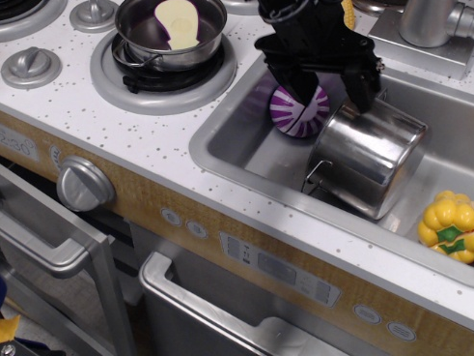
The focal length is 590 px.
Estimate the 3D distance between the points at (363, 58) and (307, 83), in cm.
7.6
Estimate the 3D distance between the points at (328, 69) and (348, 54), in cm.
3.4
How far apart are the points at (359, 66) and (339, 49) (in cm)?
1.8
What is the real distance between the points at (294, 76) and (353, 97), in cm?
5.4
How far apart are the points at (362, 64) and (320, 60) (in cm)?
3.8
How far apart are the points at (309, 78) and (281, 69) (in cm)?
3.9
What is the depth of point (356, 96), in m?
0.433
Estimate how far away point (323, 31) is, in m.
0.418
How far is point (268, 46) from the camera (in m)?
0.452
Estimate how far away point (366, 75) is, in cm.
42.2
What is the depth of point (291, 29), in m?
0.408
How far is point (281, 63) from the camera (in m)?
0.459
